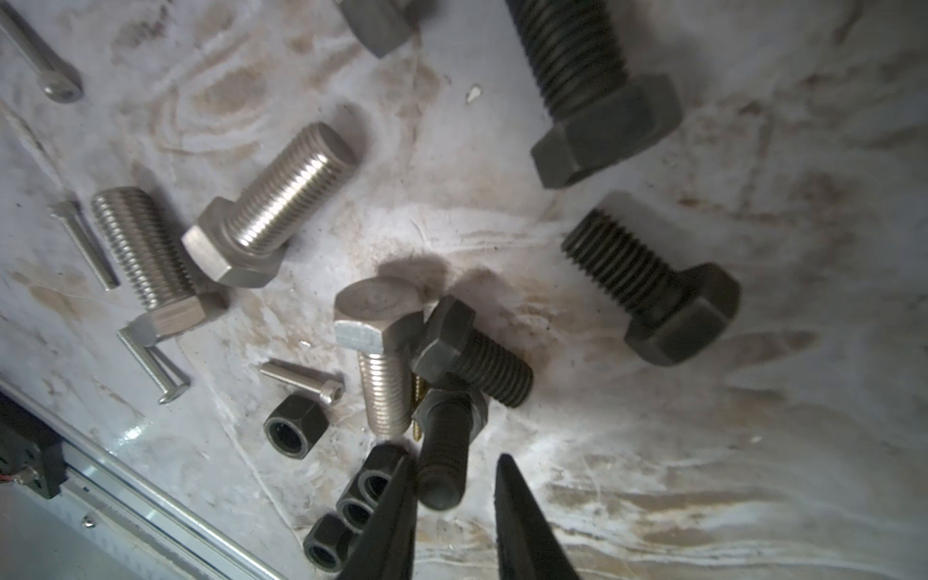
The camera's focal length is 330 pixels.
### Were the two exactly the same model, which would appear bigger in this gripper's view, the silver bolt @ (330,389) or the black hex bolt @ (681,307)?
The black hex bolt

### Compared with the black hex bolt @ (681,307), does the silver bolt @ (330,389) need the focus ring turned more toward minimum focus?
No

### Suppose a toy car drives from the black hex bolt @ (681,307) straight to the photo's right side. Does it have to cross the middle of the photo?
No

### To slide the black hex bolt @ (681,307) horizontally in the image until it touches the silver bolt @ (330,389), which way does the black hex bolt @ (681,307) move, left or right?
Left

